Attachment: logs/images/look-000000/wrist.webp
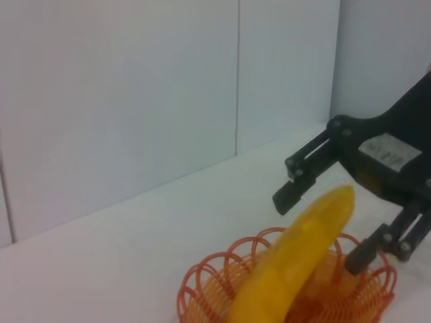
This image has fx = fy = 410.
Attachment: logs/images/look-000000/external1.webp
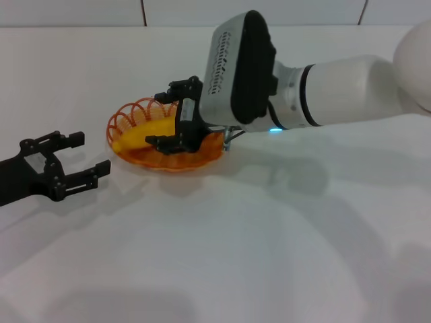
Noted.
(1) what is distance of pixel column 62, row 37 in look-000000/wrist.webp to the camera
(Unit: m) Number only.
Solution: 0.423
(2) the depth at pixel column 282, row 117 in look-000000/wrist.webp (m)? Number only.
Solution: 0.802
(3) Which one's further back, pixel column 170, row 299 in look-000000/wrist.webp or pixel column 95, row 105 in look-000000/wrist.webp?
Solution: pixel column 95, row 105 in look-000000/wrist.webp
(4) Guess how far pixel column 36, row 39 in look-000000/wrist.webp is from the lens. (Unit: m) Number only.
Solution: 0.403
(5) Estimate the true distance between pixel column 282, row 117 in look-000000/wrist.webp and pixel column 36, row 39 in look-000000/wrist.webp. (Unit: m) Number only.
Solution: 0.505
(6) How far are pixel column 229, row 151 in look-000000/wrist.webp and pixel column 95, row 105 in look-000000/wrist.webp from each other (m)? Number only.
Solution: 0.278
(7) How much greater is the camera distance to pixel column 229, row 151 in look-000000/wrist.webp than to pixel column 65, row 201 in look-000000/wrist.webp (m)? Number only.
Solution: 0.220
